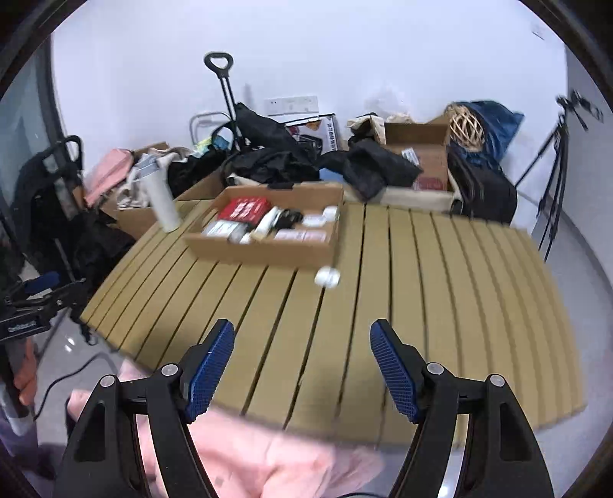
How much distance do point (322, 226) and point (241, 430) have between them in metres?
0.42

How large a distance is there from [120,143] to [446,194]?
1978mm

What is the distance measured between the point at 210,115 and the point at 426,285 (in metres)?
1.23

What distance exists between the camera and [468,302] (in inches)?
13.17

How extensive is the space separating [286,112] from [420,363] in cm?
113.2

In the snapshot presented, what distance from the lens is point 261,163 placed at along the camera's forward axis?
2.458 feet

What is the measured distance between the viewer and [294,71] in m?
0.80

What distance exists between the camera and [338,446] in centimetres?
21.5

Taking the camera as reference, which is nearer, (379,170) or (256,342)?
(256,342)

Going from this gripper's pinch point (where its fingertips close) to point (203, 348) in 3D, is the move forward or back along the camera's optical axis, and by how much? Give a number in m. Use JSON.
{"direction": "back", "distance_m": 0.044}

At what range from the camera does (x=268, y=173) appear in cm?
74.9

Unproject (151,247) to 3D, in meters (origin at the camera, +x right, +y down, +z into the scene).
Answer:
(-0.417, -0.034, 0.552)

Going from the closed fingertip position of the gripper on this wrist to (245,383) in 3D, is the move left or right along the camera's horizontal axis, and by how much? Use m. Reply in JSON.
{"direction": "left", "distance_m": 0.080}

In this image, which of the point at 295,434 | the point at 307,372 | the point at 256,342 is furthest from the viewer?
the point at 256,342

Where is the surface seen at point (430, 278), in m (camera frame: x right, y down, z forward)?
(0.233, 0.034, 0.385)

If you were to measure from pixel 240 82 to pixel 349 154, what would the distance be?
769mm

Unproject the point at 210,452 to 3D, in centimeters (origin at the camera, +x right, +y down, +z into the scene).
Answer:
(-10.7, 22.4, 19.0)

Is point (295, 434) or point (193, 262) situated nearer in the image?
point (295, 434)

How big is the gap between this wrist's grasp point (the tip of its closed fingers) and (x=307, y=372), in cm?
20.1

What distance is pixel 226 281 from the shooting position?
43.2 cm

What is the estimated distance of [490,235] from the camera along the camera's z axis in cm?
44.7

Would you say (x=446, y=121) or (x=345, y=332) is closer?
(x=345, y=332)

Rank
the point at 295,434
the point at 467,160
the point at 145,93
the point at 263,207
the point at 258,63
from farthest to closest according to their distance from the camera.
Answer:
1. the point at 145,93
2. the point at 258,63
3. the point at 467,160
4. the point at 263,207
5. the point at 295,434

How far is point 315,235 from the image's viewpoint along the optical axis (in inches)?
18.43

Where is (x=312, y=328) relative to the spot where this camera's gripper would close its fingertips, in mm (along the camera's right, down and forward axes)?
(13, 66, 217)

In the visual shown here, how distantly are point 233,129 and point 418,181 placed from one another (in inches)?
29.22

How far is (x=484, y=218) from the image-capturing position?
0.51 metres
